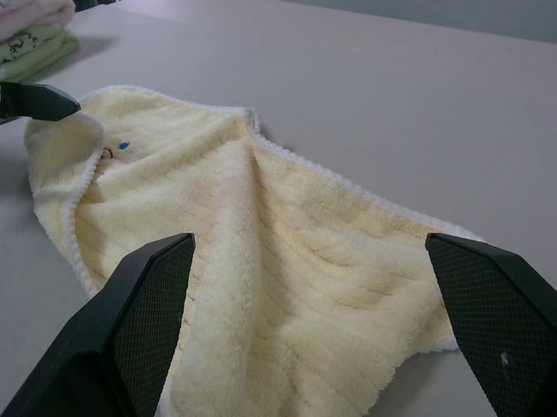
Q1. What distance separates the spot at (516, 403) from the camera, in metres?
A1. 0.065 m

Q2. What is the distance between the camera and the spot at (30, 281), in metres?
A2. 0.228 m

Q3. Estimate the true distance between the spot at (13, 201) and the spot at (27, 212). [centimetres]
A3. 2.2 cm

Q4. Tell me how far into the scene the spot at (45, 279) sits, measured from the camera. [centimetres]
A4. 22.9 cm

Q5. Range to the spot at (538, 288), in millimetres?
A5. 65 mm

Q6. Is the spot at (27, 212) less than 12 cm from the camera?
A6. no

